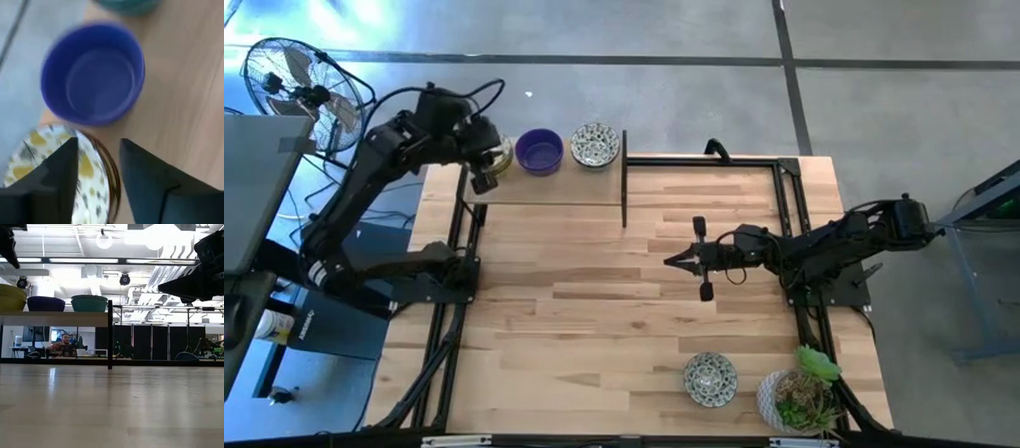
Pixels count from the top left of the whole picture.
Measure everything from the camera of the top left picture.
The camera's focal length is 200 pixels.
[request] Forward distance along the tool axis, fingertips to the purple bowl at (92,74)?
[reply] 17.0 cm.
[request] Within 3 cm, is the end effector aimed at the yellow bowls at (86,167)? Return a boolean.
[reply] False
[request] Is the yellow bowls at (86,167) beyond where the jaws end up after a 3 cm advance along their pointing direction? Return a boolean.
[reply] True
